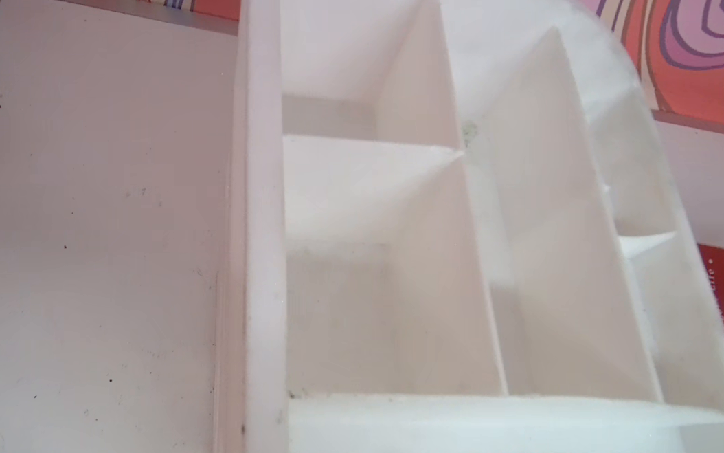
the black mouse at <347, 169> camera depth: black mouse not found
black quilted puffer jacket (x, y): no black quilted puffer jacket in this image
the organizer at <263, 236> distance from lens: 106 millimetres
